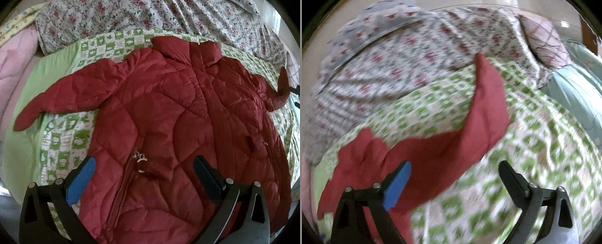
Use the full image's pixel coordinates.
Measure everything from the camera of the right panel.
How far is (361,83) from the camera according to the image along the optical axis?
32.0 centimetres

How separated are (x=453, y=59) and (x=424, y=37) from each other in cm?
14.5

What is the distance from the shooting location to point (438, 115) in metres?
0.339

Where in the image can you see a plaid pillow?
(544, 39)

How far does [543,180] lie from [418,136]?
31.8cm

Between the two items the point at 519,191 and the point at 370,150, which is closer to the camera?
the point at 519,191

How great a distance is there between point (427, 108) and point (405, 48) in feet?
0.836

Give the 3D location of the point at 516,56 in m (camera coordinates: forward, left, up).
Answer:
(0.337, -0.242, 0.281)

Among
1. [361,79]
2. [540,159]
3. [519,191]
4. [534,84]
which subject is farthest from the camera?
[361,79]

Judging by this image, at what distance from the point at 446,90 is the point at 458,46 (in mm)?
189

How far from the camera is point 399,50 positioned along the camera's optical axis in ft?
1.060

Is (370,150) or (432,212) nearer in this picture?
(432,212)

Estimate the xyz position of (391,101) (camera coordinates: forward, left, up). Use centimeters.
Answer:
(39.9, 24.7, 10.6)

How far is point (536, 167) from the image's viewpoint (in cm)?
16.0

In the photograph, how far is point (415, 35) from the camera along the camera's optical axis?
31.2 cm

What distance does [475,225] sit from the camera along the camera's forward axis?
14.0 cm

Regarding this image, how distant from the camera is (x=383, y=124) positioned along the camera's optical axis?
0.394 meters

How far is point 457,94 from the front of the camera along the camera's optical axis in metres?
0.355
